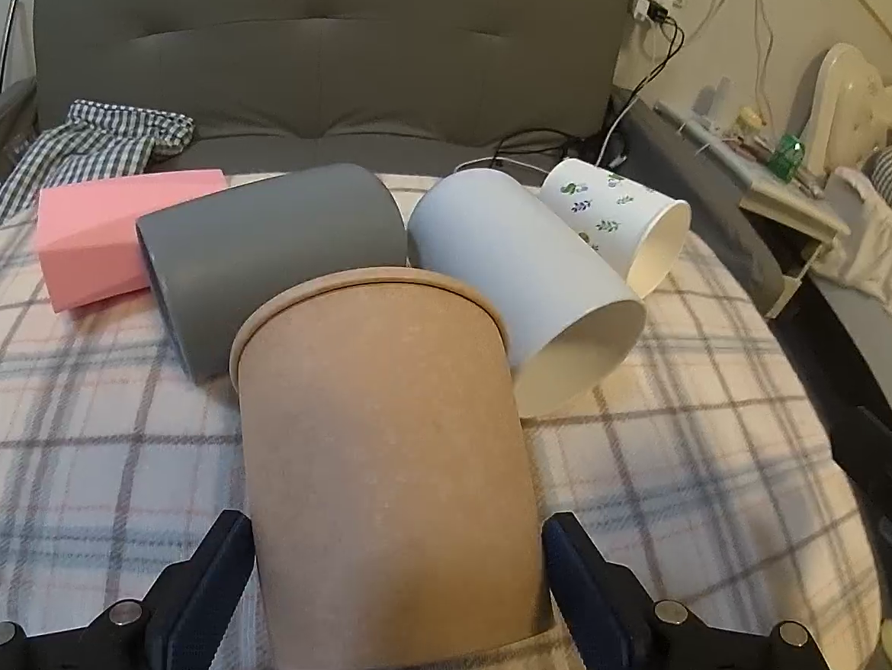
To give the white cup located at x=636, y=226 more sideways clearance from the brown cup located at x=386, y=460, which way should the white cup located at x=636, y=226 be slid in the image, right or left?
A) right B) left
A
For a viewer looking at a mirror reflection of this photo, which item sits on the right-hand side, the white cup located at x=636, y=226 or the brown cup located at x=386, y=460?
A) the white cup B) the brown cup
B
